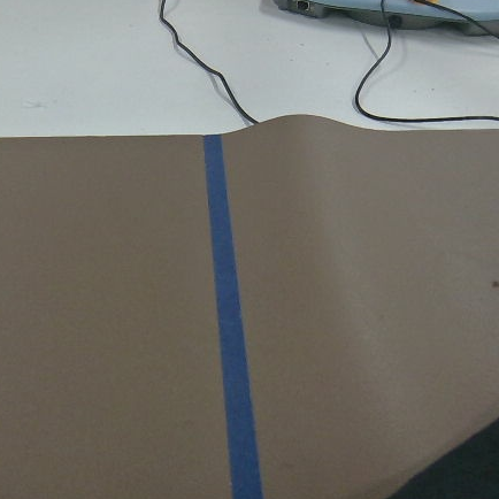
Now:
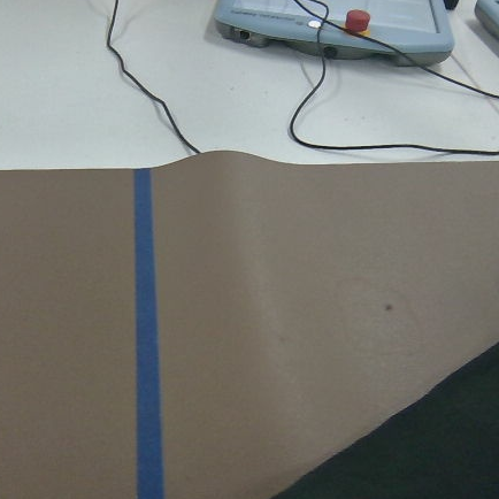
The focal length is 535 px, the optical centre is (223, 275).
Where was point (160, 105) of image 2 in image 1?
[217, 77]
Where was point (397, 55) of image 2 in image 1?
[468, 23]
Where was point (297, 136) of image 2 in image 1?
[363, 108]
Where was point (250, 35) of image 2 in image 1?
[308, 5]
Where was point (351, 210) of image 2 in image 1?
[444, 179]
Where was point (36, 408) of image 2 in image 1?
[113, 386]
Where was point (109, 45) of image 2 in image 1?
[162, 17]
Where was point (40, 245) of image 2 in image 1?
[110, 213]
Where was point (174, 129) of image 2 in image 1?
[233, 102]
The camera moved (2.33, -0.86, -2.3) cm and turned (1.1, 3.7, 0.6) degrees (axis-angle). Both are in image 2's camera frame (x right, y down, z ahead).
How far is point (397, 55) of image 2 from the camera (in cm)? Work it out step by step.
In image 1: (468, 23)
Lens distortion: small
Corrected for the turn = (468, 23) rotated by (-1.1, -3.7, -0.6) degrees = (423, 40)
Shift in x = 423 - 397 = 26 px
Pixels from centre = 423 - 223 = 200 px
Depth = (focal length · move right - pixels from centre · move ahead) / shift = (535 · 2.33 - 200 · (-2.3)) / 26 = (1246.55 - (-460)) / 26 = 1706.55 / 26 = 65.6 cm
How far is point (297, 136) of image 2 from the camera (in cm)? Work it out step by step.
In image 1: (363, 108)
Lens distortion: small
Corrected for the turn = (363, 108) rotated by (-1.1, -3.7, -0.6) degrees = (324, 120)
Shift in x = 324 - 297 = 27 px
Pixels from centre = 324 - 223 = 101 px
Depth = (focal length · move right - pixels from centre · move ahead) / shift = (535 · 2.33 - 101 · (-2.3)) / 27 = (1246.55 - (-232.3)) / 27 = 1478.85 / 27 = 54.8 cm
